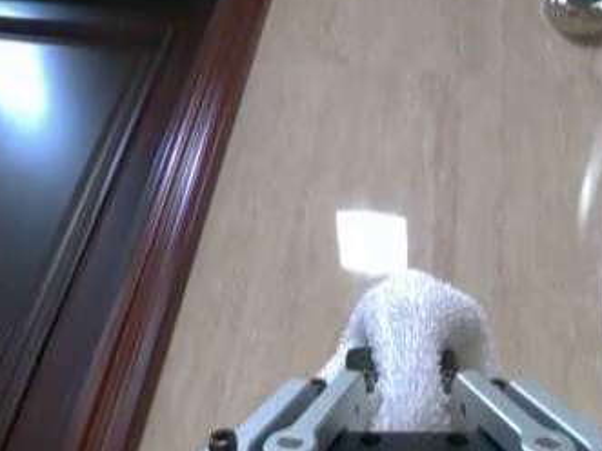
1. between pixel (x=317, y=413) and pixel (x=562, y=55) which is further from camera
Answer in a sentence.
Pixel (x=562, y=55) lies farther out.
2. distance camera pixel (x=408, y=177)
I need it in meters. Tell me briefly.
Close to 0.556 metres.
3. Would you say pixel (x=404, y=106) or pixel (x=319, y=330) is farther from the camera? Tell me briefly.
Probably pixel (x=404, y=106).
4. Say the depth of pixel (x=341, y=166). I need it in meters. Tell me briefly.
Approximately 0.573 metres.
